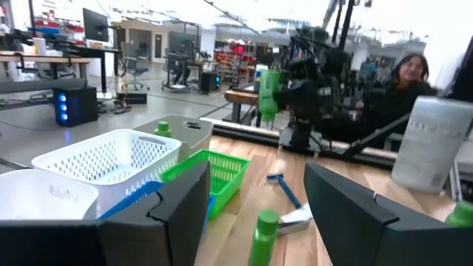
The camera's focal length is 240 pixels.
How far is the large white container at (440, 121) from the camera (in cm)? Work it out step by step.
Actual size ~ 21.8 cm
Edge pixels: (418, 190), (448, 100)
Size in pixels = sqrt((448 - 418)**2 + (190 - 100)**2) = 95 px
Distance = focal length * actual size / size in pixels = 240 * 21.8 / 95 = 55.1 cm
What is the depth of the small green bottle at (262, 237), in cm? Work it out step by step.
Actual size ~ 2.2 cm
Edge pixels: (254, 236), (274, 240)
Size in pixels = sqrt((274 - 254)**2 + (240 - 236)**2) = 20 px
Distance = focal length * actual size / size in pixels = 240 * 2.2 / 20 = 26.4 cm
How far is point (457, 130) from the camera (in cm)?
52.2
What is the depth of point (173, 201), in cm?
6.9
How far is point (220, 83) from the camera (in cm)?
486.8
